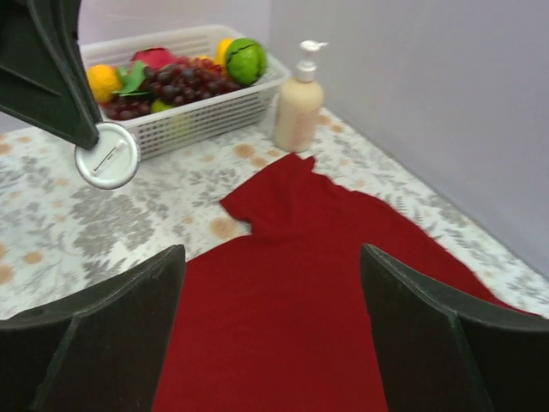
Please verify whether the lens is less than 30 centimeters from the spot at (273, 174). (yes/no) no
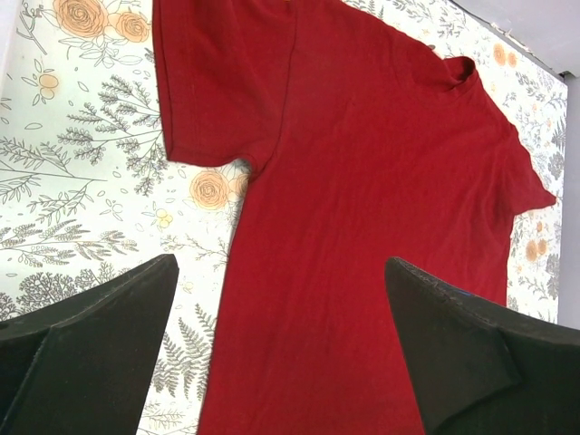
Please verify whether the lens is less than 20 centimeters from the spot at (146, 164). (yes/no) no
